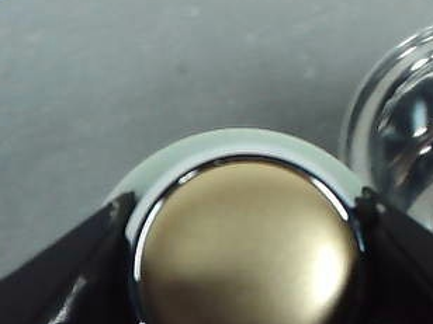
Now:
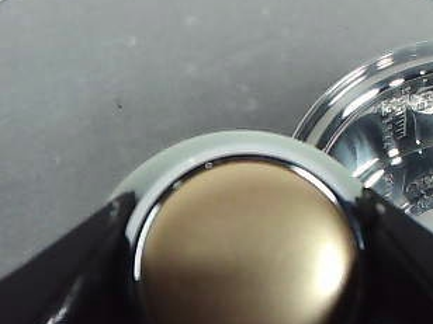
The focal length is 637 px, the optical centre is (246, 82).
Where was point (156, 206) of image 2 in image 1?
moved
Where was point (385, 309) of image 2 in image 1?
on the gripper
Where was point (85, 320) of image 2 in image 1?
on the gripper
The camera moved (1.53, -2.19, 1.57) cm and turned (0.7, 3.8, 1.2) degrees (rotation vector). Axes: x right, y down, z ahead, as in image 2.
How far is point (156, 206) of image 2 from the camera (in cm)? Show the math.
Same point in image 1: it moved, so can't triangulate
Depth ≈ 11.1 cm
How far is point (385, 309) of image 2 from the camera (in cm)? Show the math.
Same point in image 1: it moves with the camera, so can't triangulate
Depth ≈ 10.8 cm
